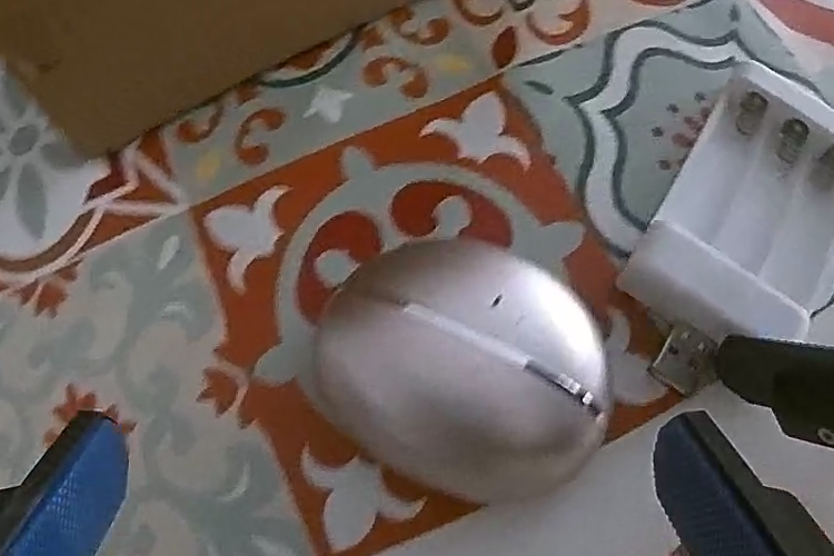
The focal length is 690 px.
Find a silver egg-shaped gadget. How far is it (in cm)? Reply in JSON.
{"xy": [466, 375], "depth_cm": 12.5}
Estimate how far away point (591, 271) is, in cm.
16.1
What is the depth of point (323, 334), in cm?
13.5
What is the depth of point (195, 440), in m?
0.15
